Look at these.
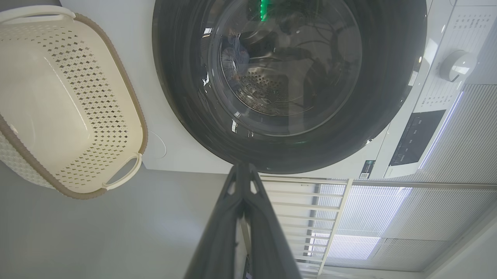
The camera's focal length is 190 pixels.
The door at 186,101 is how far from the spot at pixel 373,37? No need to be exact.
36 cm.
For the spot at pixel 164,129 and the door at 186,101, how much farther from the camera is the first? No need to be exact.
11 cm.
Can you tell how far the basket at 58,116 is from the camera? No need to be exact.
38 cm.
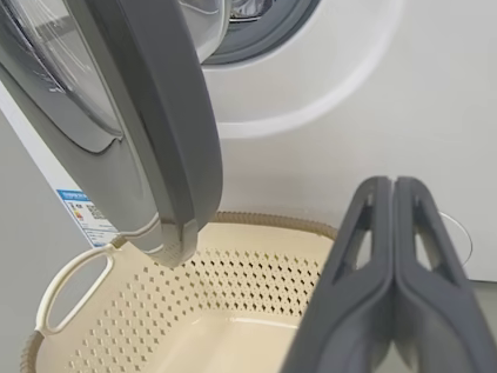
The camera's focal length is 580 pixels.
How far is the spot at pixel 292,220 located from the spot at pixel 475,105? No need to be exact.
23 cm.
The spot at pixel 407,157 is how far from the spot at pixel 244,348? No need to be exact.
29 cm.
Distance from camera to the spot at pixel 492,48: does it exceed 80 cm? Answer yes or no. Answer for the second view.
No.
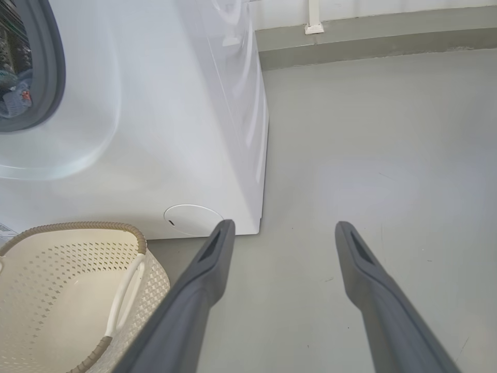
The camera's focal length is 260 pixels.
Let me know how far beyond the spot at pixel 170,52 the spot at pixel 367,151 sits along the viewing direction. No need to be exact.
35 cm.
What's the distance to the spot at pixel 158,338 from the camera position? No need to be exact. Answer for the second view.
70 cm.
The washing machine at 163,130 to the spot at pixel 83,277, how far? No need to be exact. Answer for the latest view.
40 cm.
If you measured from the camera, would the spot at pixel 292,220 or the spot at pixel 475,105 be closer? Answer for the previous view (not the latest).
The spot at pixel 475,105.
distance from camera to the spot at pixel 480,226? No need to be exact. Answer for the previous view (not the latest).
54 cm.
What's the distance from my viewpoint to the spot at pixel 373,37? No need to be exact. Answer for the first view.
31 cm.
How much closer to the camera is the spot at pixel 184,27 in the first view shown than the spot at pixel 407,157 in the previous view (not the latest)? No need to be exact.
20 cm.
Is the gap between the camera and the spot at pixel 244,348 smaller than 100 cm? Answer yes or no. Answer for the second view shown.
Yes.
